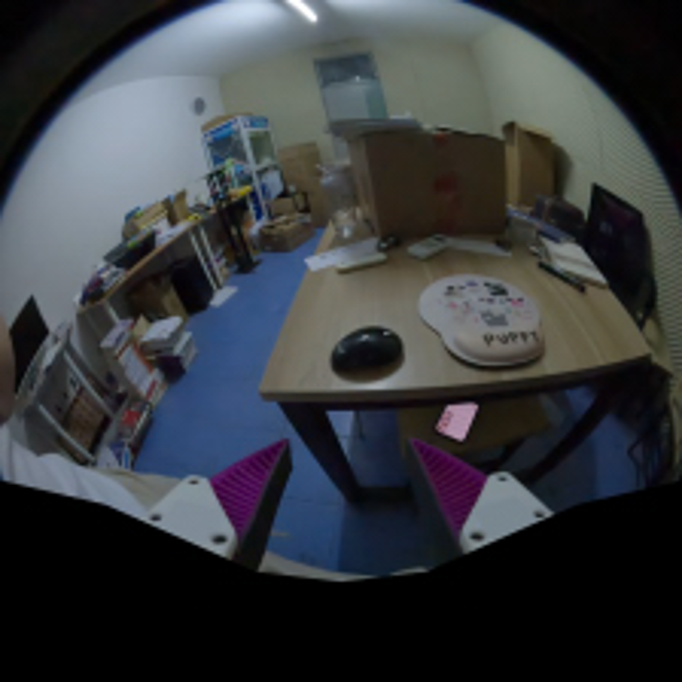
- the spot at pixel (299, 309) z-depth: 20.4 inches
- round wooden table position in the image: not in the image
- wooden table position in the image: (449, 376)
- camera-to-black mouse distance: 14.1 inches
